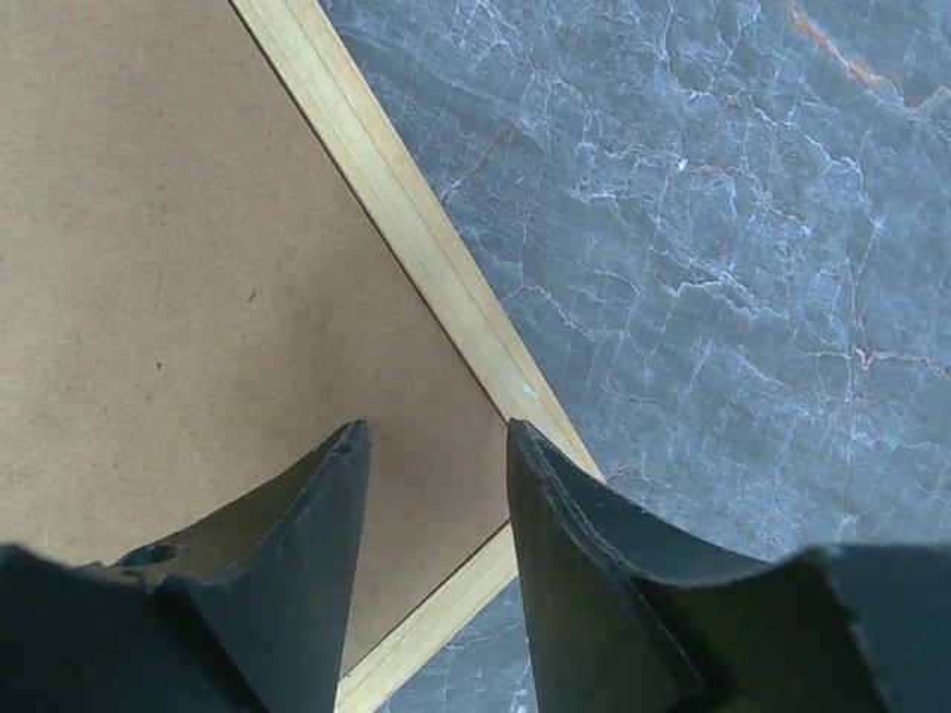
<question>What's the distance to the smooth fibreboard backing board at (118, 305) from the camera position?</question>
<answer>128 mm</answer>
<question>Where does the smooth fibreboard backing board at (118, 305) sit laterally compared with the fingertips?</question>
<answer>left 63 mm</answer>
